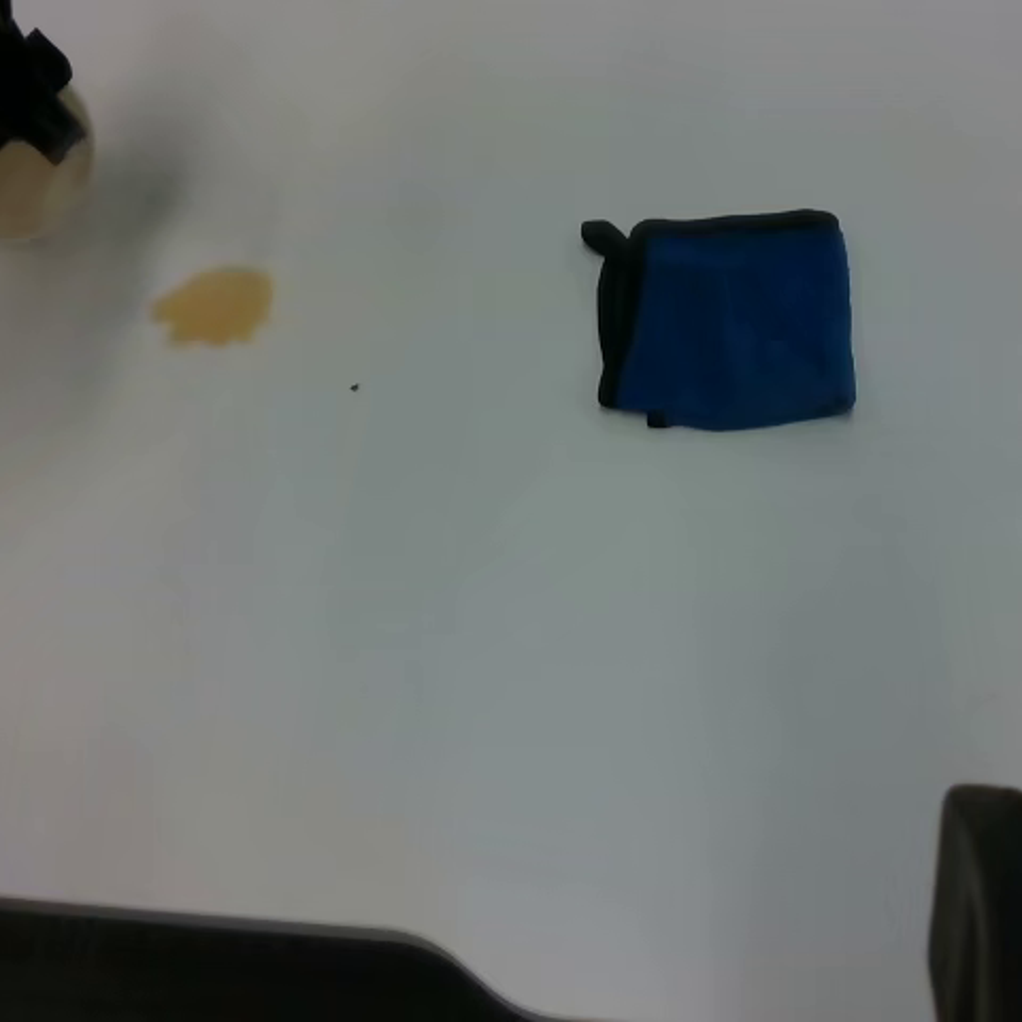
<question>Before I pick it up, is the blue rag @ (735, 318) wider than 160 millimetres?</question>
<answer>no</answer>
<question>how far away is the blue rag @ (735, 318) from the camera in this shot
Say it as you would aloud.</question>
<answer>five hundred eighty-eight millimetres</answer>
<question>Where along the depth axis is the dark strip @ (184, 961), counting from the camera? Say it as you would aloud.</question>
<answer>four hundred seventy-five millimetres</answer>
